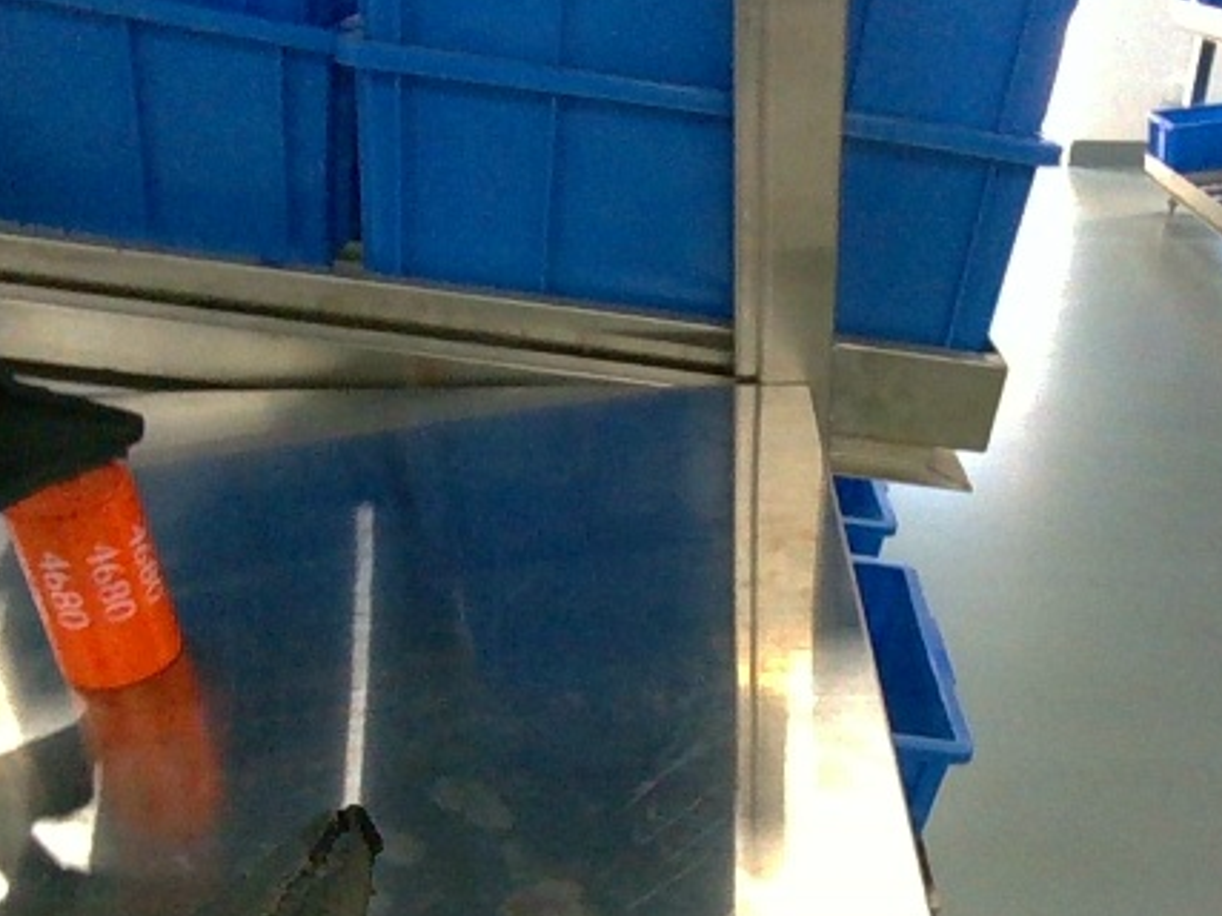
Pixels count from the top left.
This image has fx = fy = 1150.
Of the two, the capacitor and the low blue bin, which one is farther back?
When the capacitor and the low blue bin are compared by camera distance, the farther is the low blue bin.

The capacitor length?
A ruler laid along the capacitor would read about 8.9 cm.

Measure the straight-line distance from the capacitor to the low blue bin.
A straight line from the capacitor to the low blue bin would be 89.2 cm long.

